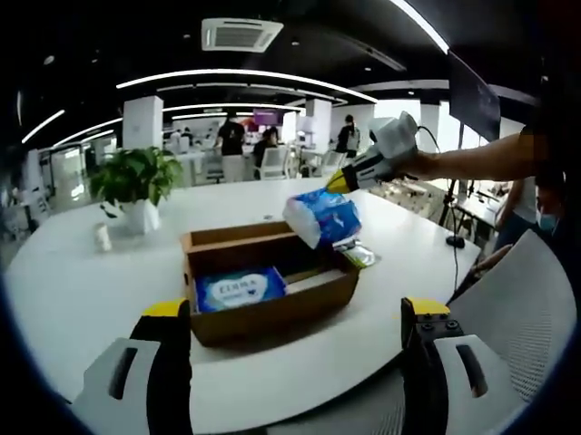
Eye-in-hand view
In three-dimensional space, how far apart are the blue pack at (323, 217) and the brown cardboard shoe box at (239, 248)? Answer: about 17.9 centimeters
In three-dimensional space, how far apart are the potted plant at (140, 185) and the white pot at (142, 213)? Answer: about 10.5 centimeters
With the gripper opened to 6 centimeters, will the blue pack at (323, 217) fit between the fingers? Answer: no
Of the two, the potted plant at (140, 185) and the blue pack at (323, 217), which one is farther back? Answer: the potted plant
